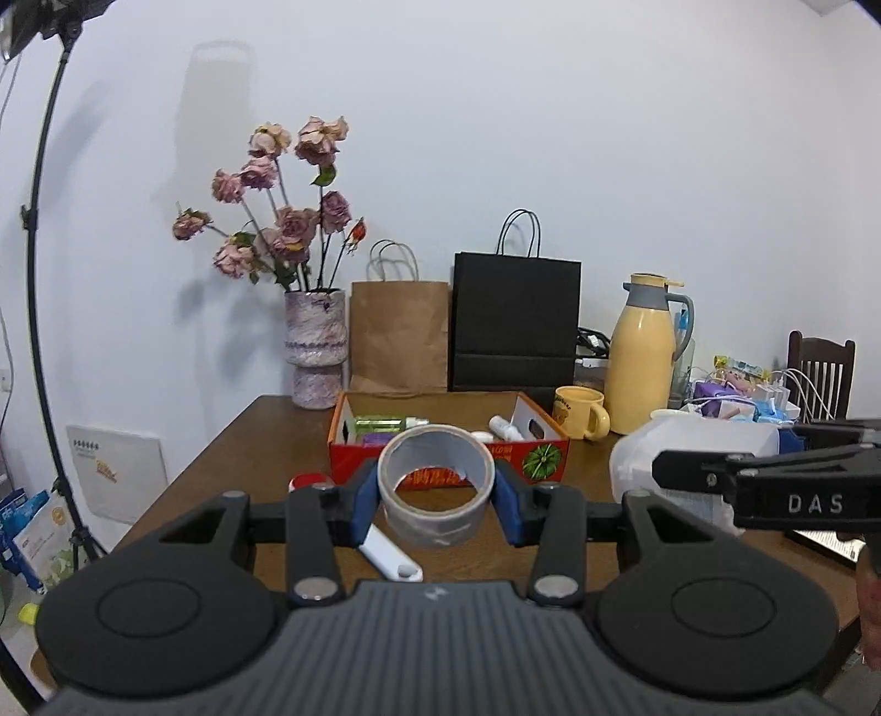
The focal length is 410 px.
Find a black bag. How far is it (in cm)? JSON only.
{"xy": [515, 325], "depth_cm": 80.3}
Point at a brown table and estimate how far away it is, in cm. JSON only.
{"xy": [231, 451], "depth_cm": 60.1}
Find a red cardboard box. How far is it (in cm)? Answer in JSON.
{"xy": [540, 457], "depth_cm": 54.6}
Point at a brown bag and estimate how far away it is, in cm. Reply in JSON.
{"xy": [398, 336], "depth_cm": 83.9}
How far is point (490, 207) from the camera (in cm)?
85.4
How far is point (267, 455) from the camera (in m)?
0.602
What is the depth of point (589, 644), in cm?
4.5
